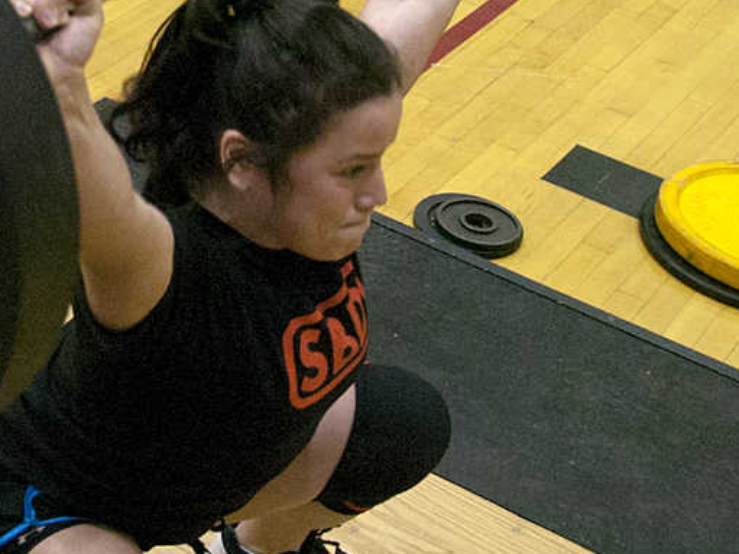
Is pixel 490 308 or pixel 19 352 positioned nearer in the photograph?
pixel 19 352

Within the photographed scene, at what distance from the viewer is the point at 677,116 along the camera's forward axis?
3.55 m

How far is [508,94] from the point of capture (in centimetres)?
352

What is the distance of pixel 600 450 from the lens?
2.49 meters

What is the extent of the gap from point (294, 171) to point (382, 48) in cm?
16

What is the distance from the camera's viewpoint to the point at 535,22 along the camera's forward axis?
3836 mm

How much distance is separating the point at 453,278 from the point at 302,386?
1288 millimetres

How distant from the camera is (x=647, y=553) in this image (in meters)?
2.29

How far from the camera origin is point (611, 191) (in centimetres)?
324

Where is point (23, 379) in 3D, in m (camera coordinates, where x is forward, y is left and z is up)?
(1.03, 0.25, -0.08)

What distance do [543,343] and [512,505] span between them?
1.50 ft

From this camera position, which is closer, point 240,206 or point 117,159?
point 117,159

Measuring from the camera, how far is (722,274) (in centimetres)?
298

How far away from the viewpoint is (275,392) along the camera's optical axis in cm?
155

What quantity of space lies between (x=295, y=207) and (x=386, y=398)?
1.62 ft

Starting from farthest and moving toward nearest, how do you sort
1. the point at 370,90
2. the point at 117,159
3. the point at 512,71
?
the point at 512,71, the point at 370,90, the point at 117,159

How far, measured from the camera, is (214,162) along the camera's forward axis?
151 centimetres

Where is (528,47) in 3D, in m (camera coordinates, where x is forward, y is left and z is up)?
(3.72, -0.41, 0.60)

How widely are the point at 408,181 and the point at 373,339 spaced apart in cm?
60

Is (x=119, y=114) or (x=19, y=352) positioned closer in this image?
(x=19, y=352)

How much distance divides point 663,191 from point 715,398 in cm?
63

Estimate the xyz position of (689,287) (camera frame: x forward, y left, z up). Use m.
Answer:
(3.00, -0.65, -0.02)

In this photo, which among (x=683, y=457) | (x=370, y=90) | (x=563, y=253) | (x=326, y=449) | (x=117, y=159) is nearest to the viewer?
(x=117, y=159)
